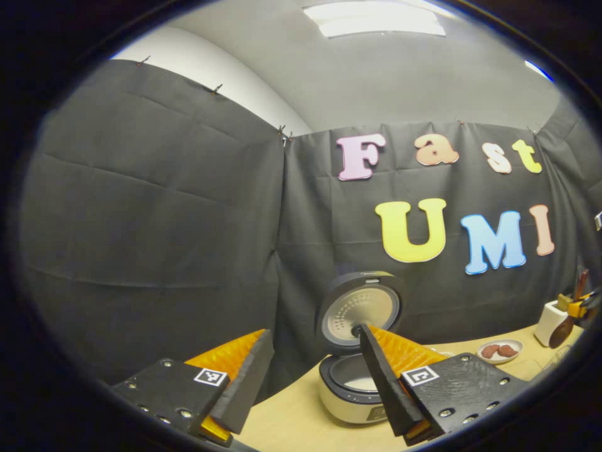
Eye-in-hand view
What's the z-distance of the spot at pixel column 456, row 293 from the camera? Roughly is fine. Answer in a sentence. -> The spot at pixel column 456, row 293 sits 689 millimeters from the camera.
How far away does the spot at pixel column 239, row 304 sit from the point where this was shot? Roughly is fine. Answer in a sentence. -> The scene depth at the spot at pixel column 239, row 304 is 833 millimeters.
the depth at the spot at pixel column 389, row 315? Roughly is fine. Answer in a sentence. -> Along the camera's viewing axis, the spot at pixel column 389, row 315 is 465 millimeters out.
